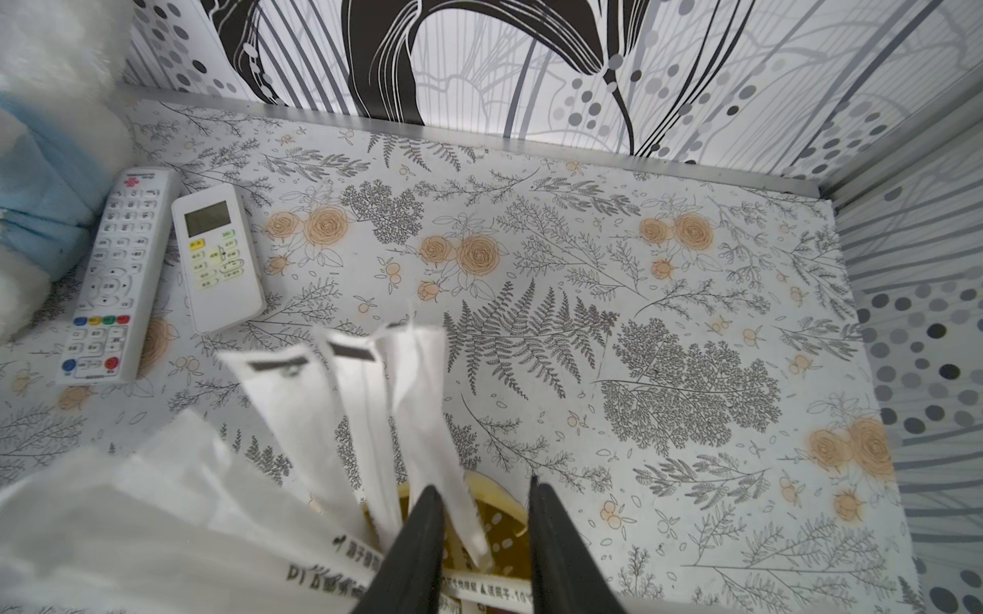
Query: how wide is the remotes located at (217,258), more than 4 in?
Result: No
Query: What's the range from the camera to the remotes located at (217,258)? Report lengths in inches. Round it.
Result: About 11 in.
